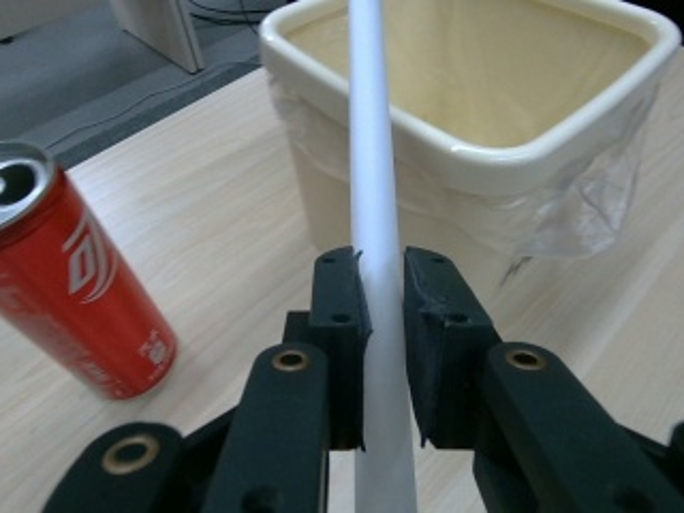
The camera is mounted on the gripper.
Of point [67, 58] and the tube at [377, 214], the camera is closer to the tube at [377, 214].
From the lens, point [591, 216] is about 0.223 metres away.
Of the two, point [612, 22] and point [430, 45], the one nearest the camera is point [612, 22].
